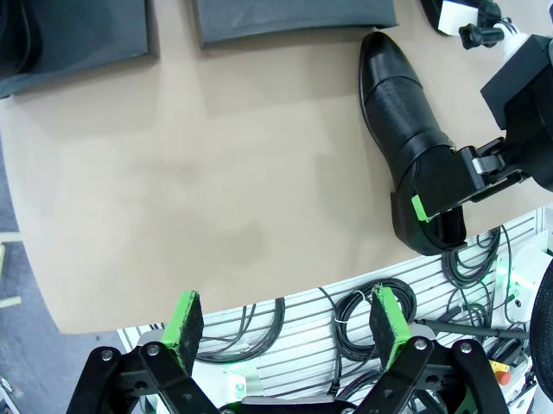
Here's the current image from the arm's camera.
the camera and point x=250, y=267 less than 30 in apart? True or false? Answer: true
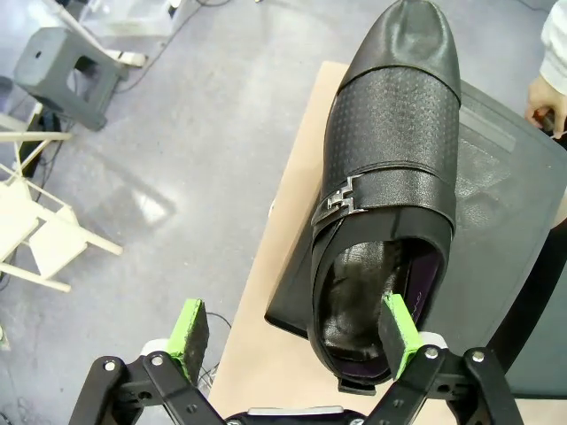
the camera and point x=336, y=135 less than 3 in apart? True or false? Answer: false
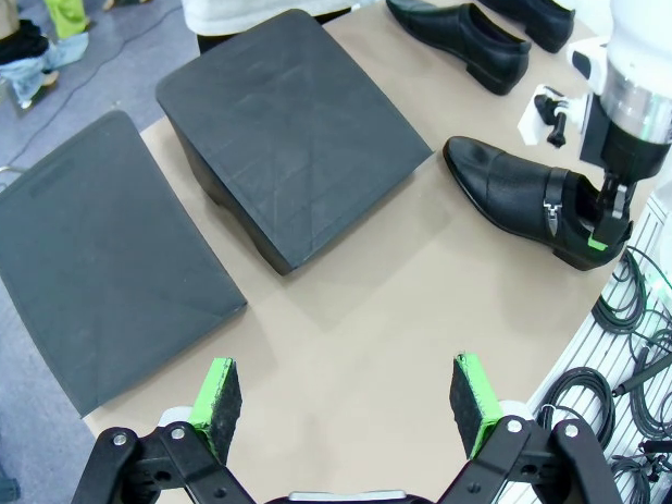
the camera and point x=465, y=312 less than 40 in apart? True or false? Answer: true
